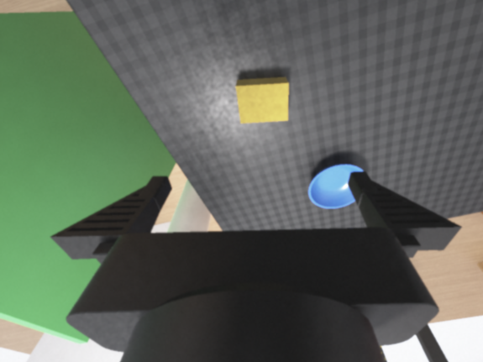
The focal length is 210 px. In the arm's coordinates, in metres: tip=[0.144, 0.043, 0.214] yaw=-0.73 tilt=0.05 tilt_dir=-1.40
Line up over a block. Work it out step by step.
Block: pixel (262, 100)
Spot straight below the gripper: (256, 97)
Gap right in the picture: about 0.007 m
Gap up in the picture: about -0.003 m
Picture right, in the arm's axes = (cos(yaw), sin(yaw)) = (cos(-0.73), sin(-0.73)) = (0.745, -0.667)
Picture up, in the arm's axes = (-sin(yaw), cos(yaw)) = (0.667, 0.745)
Move = gap right * picture right + gap up * picture up = 0.007 * (0.745, -0.667) + (-0.003) * (0.667, 0.745) = (0.003, -0.007) m
New position = tip + move = (0.144, 0.043) + (0.003, -0.007) = (0.147, 0.036) m
Length of the move = sqrt(0.003^2 + (-0.007)^2) = 0.008 m
Lined up before the move (within 0.02 m)? 0.008 < 0.02, so yes
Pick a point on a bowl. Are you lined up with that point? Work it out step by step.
Bowl: pixel (333, 186)
Spot straight below the gripper: (256, 97)
Gap right in the picture: about 0.123 m
Gap up in the picture: about -0.166 m
Picture right, in the arm's axes = (cos(yaw), sin(yaw)) = (cos(-0.73), sin(-0.73)) = (0.745, -0.667)
Picture up, in the arm's axes = (-sin(yaw), cos(yaw)) = (0.667, 0.745)
Move = gap right * picture right + gap up * picture up = 0.123 * (0.745, -0.667) + (-0.166) * (0.667, 0.745) = (-0.019, -0.206) m
New position = tip + move = (0.144, 0.043) + (-0.019, -0.206) = (0.125, -0.163) m
Length of the move = sqrt((-0.019)^2 + (-0.206)^2) = 0.207 m
Lined up (within 0.02 m)? 0.207 >= 0.02, so no
